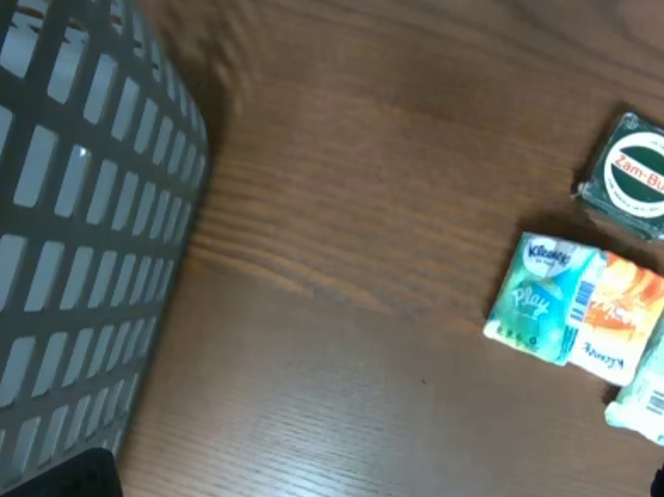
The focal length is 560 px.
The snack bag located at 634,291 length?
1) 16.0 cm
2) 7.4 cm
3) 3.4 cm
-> 2) 7.4 cm
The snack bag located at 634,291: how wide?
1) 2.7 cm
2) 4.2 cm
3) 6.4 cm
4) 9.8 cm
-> 2) 4.2 cm
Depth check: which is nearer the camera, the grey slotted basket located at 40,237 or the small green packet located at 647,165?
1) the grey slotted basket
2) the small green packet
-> 1) the grey slotted basket
